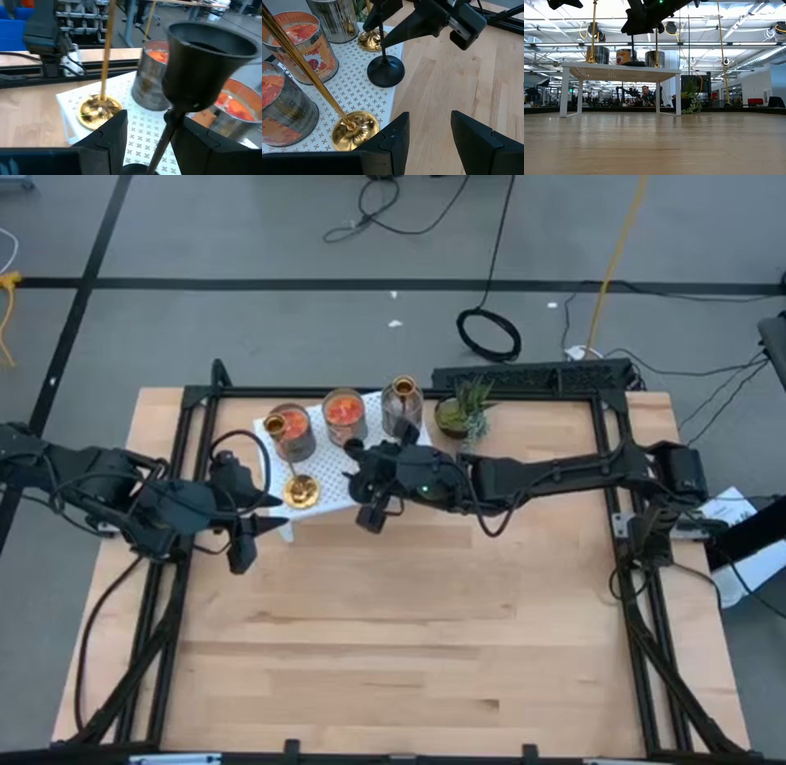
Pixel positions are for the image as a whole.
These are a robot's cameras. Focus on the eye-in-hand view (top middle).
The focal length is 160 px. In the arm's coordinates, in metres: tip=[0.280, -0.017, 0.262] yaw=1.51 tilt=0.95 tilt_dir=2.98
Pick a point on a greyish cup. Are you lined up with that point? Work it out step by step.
Greyish cup: pixel (338, 17)
Where the gripper would land, going straight down: (401, 169)
Error right in the picture ≈ -0.139 m
Error up in the picture ≈ 0.218 m
Picture right, in the arm's axes = (cos(yaw), sin(yaw)) = (cos(1.51), sin(1.51)) = (0.061, 0.998)
Picture up, in the arm's axes = (-sin(yaw), cos(yaw)) = (-0.998, 0.061)
Move = error right · picture right + error up · picture up = -0.139 · (0.061, 0.998) + 0.218 · (-0.998, 0.061) = (-0.226, -0.125) m
Goal = tip + move = (0.280, -0.017) + (-0.226, -0.125) = (0.054, -0.142) m
Length of the move = √((-0.226)² + (-0.125)²) = 0.258 m
Lined up (within 0.02 m)? 0.258 ≥ 0.02, so no
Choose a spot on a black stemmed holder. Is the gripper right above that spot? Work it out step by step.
Black stemmed holder: pixel (385, 70)
Where the gripper would land, going straight down: (401, 169)
Error right in the picture ≈ -0.045 m
Error up in the picture ≈ 0.136 m
Picture right, in the arm's axes = (cos(yaw), sin(yaw)) = (cos(1.51), sin(1.51)) = (0.061, 0.998)
Picture up, in the arm's axes = (-sin(yaw), cos(yaw)) = (-0.998, 0.061)
Move = error right · picture right + error up · picture up = -0.045 · (0.061, 0.998) + 0.136 · (-0.998, 0.061) = (-0.138, -0.037) m
Goal = tip + move = (0.280, -0.017) + (-0.138, -0.037) = (0.142, -0.054) m
Length of the move = √((-0.138)² + (-0.037)²) = 0.143 m
Lined up (within 0.02 m)? 0.143 ≥ 0.02, so no
